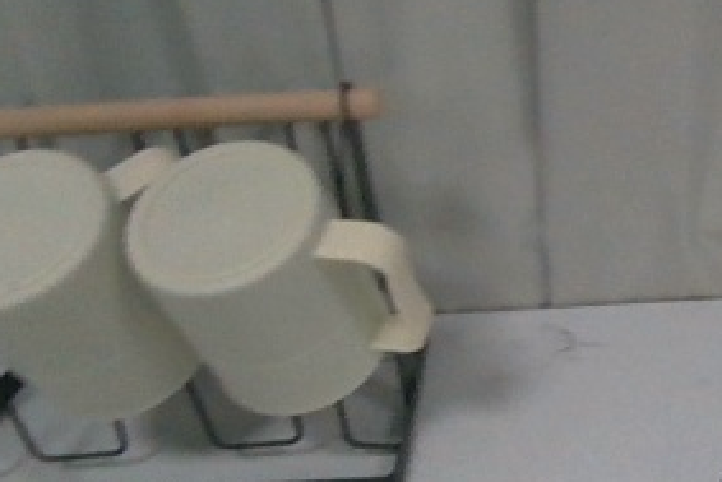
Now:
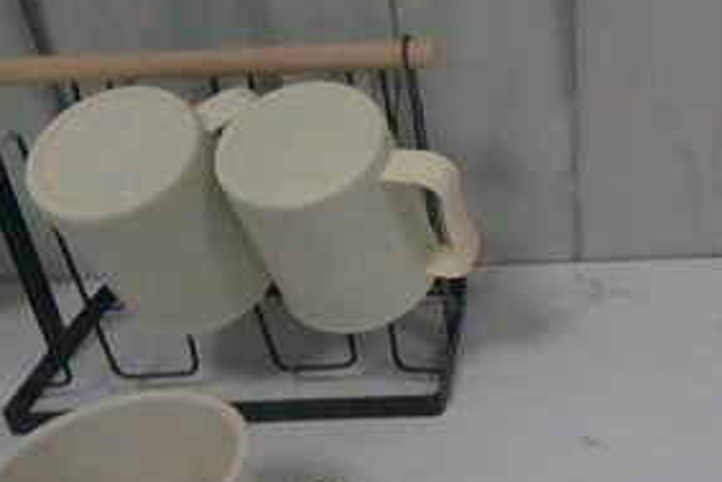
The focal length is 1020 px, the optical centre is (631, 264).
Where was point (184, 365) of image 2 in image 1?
[111, 446]
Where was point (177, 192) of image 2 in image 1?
[83, 275]
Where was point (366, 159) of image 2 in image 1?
[297, 236]
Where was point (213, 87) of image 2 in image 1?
[133, 143]
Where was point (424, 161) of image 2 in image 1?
[365, 234]
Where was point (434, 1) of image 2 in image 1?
[379, 37]
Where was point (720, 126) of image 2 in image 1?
[699, 165]
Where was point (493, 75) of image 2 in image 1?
[448, 115]
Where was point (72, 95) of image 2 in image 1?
out of view
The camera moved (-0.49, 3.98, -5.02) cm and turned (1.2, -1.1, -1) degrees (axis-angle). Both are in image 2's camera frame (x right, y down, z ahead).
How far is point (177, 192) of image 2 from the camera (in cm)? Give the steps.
In image 1: (83, 275)
Lens distortion: small
Without the rotation = (83, 275) rotated by (-1.2, 1.1, 1) degrees = (108, 287)
Parallax in y = 287 - 192 = 95 px
Pixels from centre = 287 - 264 = 23 px
Depth = (focal length × move down - pixels from centre × move ahead) / parallax = (1020 × 3.98 - 23 × (-5.02)) / 95 = (4059.6 - (-115.46)) / 95 = 4175.06 / 95 = 43.9 cm
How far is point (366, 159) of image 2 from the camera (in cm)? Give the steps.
In image 1: (297, 236)
Lens distortion: small
Without the rotation = (297, 236) rotated by (-1.2, 1.1, 1) degrees = (319, 252)
Parallax in y = 252 - 159 = 93 px
Pixels from centre = 252 - 264 = -12 px
Depth = (focal length × move down - pixels from centre × move ahead) / parallax = (1020 × 3.98 - (-12) × (-5.02)) / 93 = (4059.6 - 60.24) / 93 = 3999.36 / 93 = 43.0 cm
